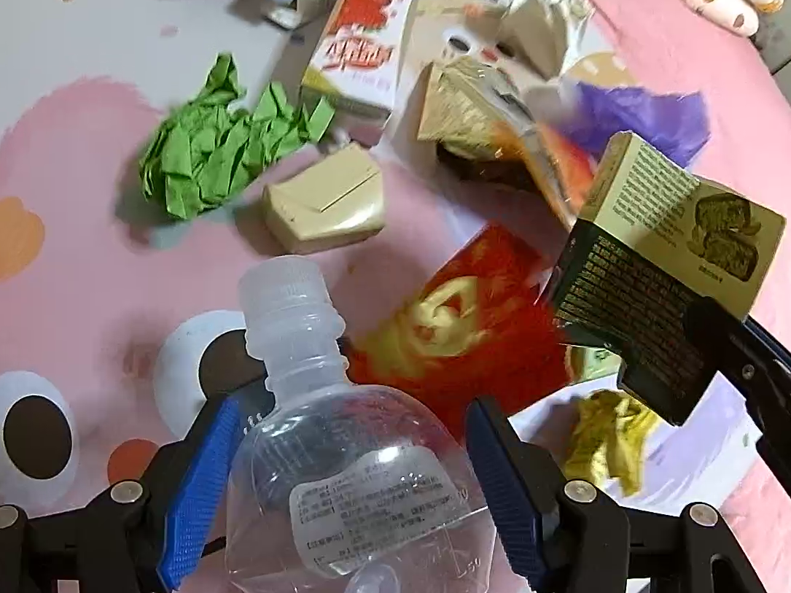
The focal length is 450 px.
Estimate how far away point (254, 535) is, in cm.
11.0
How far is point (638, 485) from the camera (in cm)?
17.7
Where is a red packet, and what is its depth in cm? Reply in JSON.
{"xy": [471, 334], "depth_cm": 16.1}
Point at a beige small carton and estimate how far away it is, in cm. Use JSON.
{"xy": [325, 203], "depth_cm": 20.2}
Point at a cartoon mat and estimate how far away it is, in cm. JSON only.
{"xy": [55, 246], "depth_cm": 18.9}
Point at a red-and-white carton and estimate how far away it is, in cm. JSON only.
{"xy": [361, 42], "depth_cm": 21.8}
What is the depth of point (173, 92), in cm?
23.0
